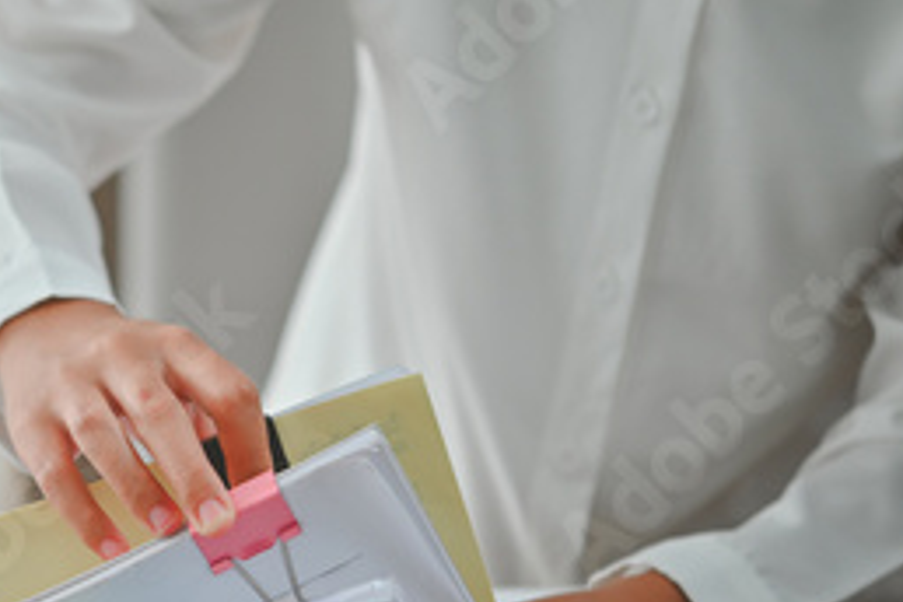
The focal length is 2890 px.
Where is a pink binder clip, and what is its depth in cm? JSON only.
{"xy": [253, 533], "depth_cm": 109.7}
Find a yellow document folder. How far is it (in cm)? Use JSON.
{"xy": [61, 558], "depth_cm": 115.3}
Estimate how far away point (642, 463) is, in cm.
159.5
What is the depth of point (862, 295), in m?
1.53
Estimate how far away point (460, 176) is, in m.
1.60
